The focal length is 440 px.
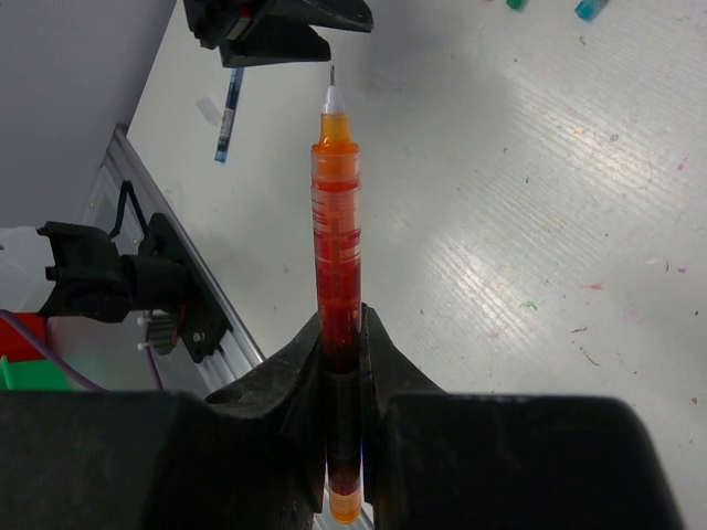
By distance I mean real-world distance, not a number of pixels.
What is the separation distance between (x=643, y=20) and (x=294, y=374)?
0.915ft

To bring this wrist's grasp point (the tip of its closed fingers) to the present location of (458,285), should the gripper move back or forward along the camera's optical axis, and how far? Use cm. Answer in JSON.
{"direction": "forward", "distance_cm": 15.4}

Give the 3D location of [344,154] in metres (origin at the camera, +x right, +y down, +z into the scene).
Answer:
(-0.003, -0.020, 0.080)

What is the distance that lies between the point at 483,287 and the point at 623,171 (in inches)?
4.23

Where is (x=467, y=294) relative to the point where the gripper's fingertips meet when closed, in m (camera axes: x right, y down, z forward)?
(0.078, 0.003, 0.150)

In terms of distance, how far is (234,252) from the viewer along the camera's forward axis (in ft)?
1.517

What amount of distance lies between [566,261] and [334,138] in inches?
8.82

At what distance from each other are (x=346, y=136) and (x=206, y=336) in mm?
435

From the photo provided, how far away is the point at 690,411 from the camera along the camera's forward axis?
0.728 feet

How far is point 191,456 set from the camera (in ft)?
0.120

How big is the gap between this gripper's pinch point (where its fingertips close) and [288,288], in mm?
267

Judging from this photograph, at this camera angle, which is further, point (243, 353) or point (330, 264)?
point (243, 353)

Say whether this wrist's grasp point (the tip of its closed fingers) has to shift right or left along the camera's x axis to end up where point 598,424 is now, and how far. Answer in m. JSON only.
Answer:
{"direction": "right", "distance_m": 0.024}

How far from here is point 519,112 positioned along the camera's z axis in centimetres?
28.1

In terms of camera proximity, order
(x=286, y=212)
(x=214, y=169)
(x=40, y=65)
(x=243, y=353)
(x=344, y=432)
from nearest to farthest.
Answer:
(x=344, y=432) < (x=286, y=212) < (x=243, y=353) < (x=214, y=169) < (x=40, y=65)

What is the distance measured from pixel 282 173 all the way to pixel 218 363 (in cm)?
21.8

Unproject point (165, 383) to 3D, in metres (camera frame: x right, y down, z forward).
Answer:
(-0.245, 0.150, 0.536)

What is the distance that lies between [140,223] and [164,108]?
154 millimetres

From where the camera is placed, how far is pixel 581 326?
0.255 m

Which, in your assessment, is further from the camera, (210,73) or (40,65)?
(40,65)

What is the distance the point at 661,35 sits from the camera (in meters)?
0.235

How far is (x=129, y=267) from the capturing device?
1.486ft

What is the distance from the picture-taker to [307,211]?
0.397 meters

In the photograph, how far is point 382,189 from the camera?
34.7cm

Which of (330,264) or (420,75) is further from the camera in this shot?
(420,75)

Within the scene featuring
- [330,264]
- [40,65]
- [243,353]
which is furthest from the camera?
[40,65]

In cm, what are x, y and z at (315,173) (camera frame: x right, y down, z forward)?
(-0.9, -1.7, 8.2)
